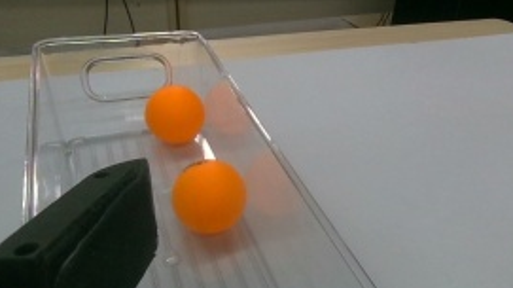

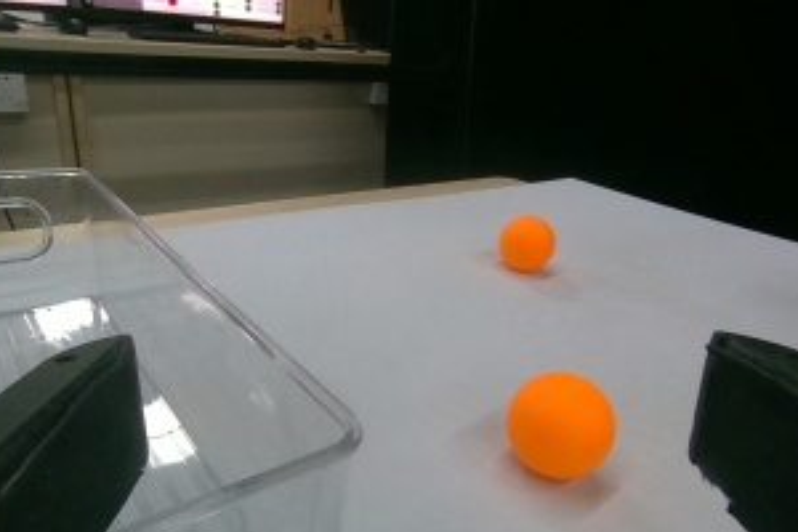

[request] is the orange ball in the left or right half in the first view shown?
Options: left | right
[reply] left
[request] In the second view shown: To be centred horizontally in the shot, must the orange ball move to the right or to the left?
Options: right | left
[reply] left
